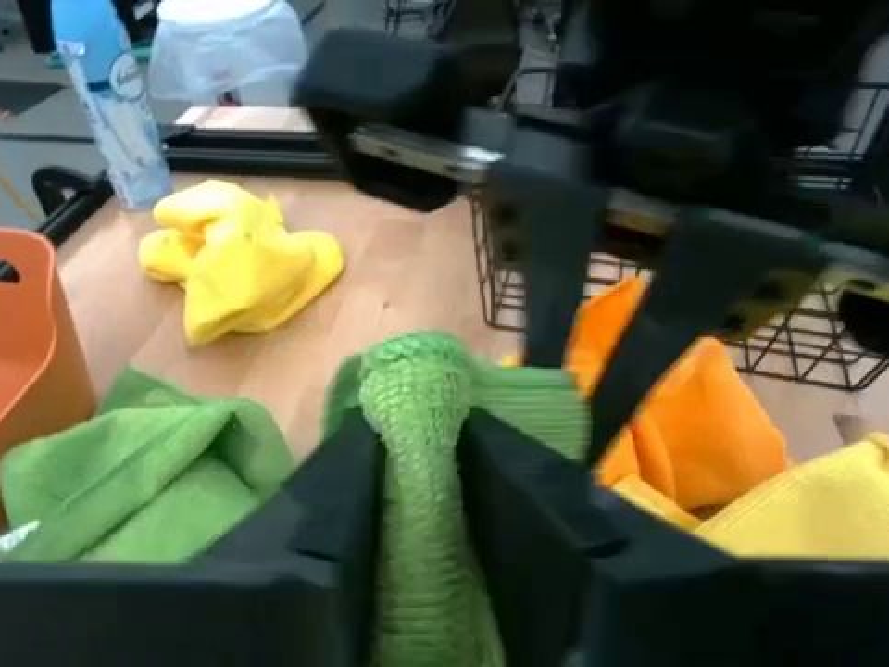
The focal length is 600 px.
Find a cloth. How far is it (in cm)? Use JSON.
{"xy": [252, 269], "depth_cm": 43.2}
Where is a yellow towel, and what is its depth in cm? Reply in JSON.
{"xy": [854, 508], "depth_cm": 22.3}
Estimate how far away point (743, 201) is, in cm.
13.6
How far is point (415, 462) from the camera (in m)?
0.094
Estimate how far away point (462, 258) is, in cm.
52.5
